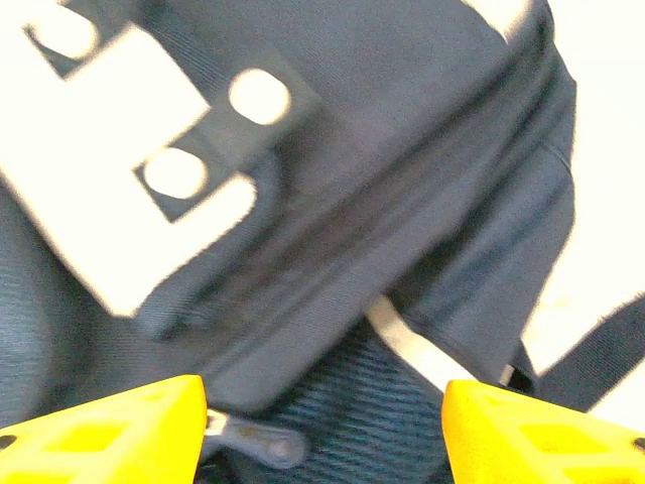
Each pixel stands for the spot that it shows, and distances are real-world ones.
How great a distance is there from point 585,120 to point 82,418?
0.280 m

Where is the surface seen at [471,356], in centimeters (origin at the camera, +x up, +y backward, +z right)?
(-3.7, -13.0, 4.9)

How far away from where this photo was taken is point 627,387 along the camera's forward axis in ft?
0.634

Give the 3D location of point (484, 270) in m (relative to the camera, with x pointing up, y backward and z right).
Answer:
(-0.009, -0.142, 0.058)

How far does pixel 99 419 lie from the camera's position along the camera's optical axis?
0.233 feet

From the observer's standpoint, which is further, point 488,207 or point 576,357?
point 576,357

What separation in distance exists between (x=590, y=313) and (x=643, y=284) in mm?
34

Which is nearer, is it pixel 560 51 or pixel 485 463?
pixel 485 463

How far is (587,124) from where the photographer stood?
234mm

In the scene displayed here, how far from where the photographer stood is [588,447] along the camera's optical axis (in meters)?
0.065

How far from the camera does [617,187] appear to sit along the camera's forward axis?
0.223 m

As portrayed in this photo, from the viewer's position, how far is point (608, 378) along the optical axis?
0.625ft

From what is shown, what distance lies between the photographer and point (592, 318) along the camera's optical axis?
7.99 inches

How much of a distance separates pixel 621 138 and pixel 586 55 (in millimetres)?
59

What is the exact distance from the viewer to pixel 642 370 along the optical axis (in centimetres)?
19.5

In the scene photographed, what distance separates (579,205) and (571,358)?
8.5 centimetres

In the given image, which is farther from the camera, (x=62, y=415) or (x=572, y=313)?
(x=572, y=313)
